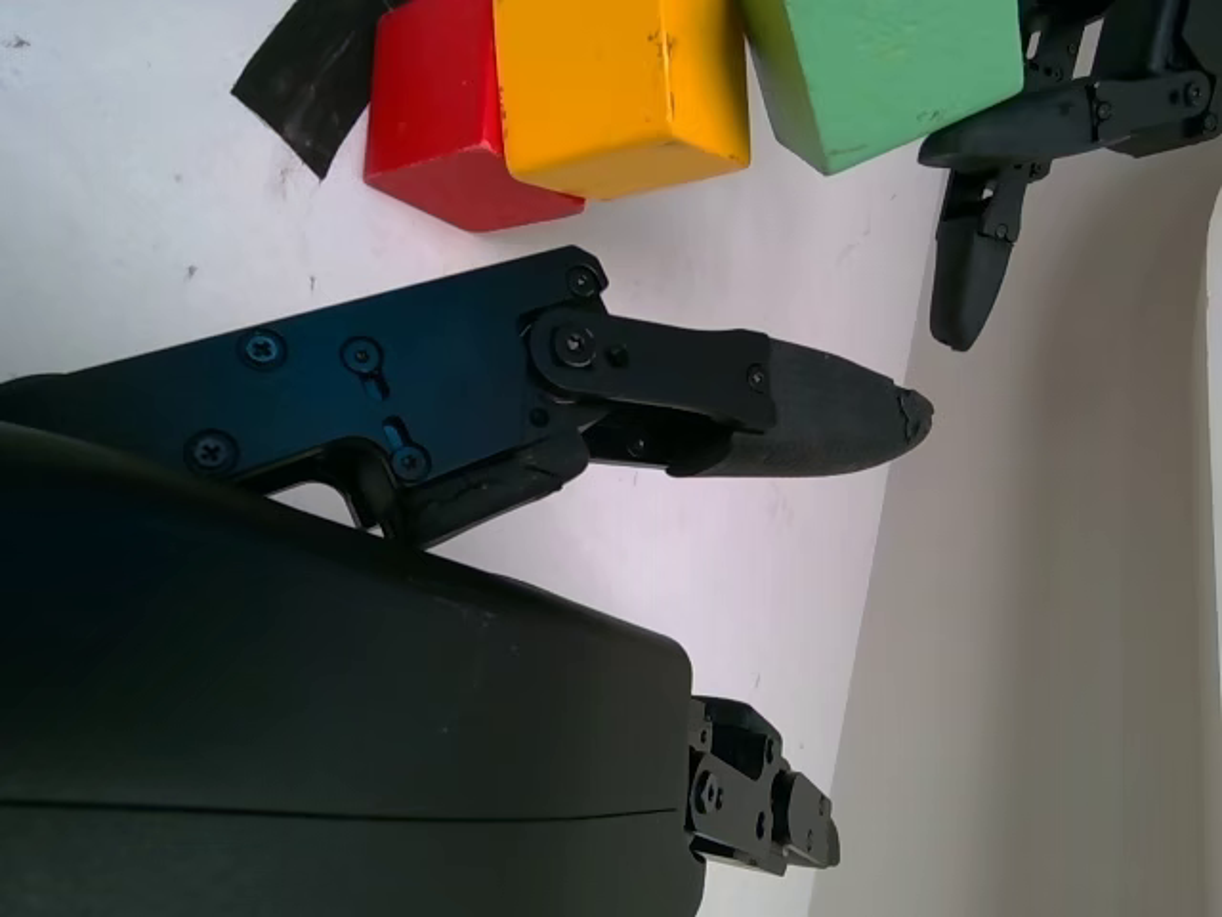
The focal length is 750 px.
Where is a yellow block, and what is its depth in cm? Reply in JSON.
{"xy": [621, 90], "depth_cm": 17.4}
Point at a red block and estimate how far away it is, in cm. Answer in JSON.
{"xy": [434, 157], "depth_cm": 19.8}
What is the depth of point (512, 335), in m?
0.09
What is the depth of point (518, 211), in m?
0.23
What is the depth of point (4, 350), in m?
0.15
